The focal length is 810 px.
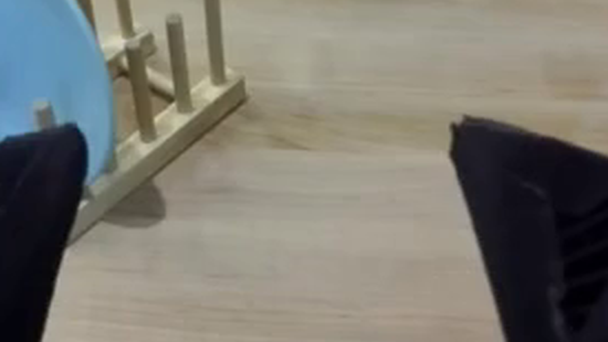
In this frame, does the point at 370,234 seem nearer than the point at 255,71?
Yes

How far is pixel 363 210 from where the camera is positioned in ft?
1.24

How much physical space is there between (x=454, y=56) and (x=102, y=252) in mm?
226

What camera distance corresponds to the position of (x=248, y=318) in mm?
337

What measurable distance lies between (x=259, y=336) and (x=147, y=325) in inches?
1.80

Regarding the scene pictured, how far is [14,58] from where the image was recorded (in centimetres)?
34.5

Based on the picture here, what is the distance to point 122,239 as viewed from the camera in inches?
14.26

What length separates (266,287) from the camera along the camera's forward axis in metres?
0.35

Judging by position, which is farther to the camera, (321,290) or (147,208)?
(147,208)

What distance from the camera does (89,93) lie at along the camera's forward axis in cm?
31.5

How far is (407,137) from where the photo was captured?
0.41 m

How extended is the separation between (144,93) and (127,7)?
0.252ft

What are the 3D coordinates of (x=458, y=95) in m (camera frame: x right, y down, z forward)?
(0.082, -0.041, 0.436)

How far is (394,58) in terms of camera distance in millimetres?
457

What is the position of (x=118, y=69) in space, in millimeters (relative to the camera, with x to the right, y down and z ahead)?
(-102, -56, 436)

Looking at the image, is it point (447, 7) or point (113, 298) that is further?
point (447, 7)

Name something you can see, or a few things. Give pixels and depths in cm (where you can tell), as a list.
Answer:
- wooden dish rack (153,111)
- light blue plate (23,56): 34.0 cm

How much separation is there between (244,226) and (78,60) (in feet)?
0.36
